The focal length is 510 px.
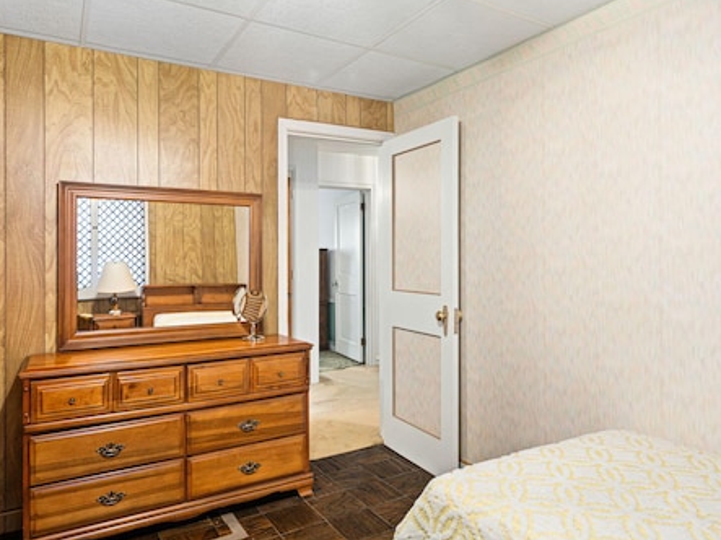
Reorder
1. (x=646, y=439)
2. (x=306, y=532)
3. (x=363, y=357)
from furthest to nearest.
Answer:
(x=363, y=357) → (x=306, y=532) → (x=646, y=439)

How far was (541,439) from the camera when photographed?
101 inches

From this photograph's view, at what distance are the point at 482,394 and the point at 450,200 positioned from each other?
3.72 feet

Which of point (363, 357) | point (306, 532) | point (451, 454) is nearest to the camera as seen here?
point (306, 532)

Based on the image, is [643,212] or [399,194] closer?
[643,212]

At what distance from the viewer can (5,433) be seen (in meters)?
2.47

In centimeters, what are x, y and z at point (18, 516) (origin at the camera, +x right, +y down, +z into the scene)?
(-168, 122, 249)

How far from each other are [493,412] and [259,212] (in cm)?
181

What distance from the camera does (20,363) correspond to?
2.51m

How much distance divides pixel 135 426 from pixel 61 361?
1.51 feet

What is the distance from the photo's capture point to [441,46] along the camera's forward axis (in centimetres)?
268

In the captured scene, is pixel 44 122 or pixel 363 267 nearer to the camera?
pixel 44 122

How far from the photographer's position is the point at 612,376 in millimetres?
2245

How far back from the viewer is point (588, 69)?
2.35m

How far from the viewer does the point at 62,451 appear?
2.20 m

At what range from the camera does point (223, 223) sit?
119 inches

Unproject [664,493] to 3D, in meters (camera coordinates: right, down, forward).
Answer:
(0.92, 0.68, 1.54)

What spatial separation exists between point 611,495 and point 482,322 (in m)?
1.45

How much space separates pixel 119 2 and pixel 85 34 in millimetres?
428

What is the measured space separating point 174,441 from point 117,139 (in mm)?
1607

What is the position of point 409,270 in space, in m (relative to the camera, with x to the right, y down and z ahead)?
(0.32, 0.01, 3.37)

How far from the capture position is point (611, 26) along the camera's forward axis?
2248 mm

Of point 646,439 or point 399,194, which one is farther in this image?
point 399,194
